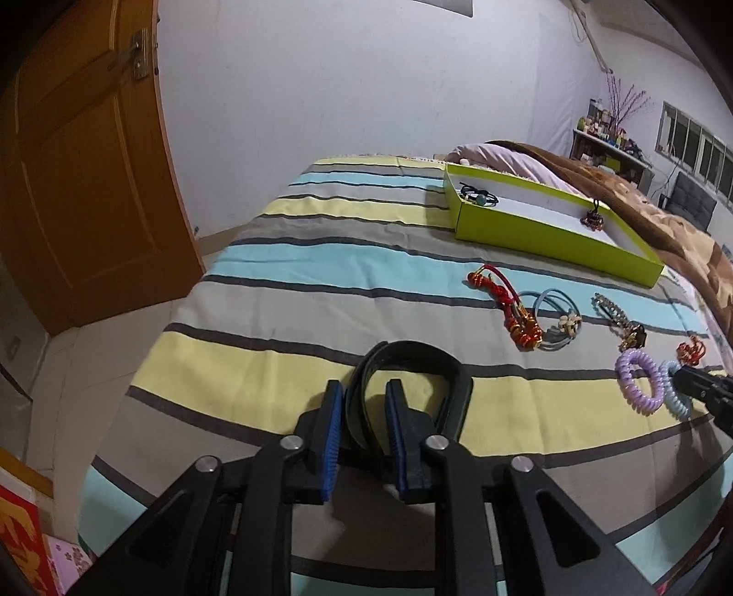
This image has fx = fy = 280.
Say the depth of the spot at (x=176, y=186). In millimeters, please.
=> 671 mm
Say the depth of the spot at (x=202, y=184). In millimeters, please.
=> 966 mm
Say the depth of the spot at (x=278, y=203). In millimeters, please.
=> 282 mm
Say the depth of the spot at (x=363, y=205). In millimeters, please.
=> 276 mm
